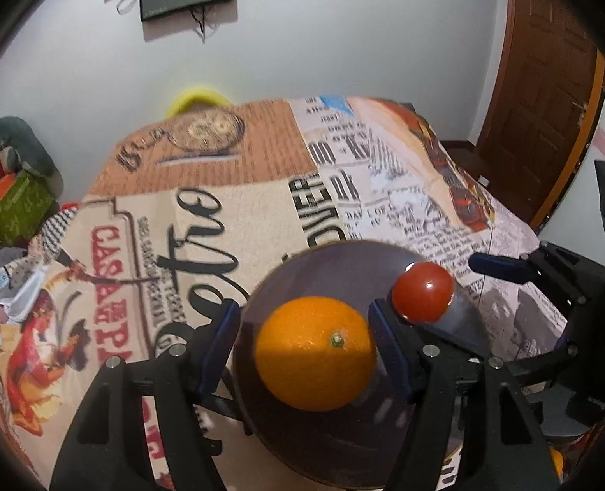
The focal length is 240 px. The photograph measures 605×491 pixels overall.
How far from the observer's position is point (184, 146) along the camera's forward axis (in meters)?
0.30

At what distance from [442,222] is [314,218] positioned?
14.8 cm

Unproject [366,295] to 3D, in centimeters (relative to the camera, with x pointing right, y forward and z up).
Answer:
(5.0, 18.0, -3.9)

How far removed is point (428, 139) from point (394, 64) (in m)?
1.04

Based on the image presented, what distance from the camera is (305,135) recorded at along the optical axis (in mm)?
346

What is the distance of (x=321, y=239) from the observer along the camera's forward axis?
233mm

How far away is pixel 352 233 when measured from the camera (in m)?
0.24

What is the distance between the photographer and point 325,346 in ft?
0.33

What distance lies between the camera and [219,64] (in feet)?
2.54

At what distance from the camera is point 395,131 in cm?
33.6

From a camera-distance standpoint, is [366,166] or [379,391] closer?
[379,391]

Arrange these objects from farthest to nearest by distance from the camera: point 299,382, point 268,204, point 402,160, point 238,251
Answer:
point 402,160
point 268,204
point 238,251
point 299,382

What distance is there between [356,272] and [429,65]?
1577 mm

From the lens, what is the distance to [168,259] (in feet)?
0.69

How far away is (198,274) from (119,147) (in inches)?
11.35

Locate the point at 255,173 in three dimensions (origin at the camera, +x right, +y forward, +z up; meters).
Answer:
(-0.061, 0.300, 0.094)

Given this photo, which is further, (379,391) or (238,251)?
(238,251)

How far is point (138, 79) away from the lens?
0.66 meters

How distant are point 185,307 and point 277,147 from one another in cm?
25.7

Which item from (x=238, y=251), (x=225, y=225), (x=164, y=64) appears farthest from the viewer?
(x=164, y=64)

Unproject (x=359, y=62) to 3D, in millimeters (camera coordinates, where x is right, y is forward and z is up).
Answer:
(292, 939, 942)

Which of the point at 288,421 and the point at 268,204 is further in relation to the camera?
the point at 268,204

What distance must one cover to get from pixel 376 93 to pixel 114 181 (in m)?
1.34
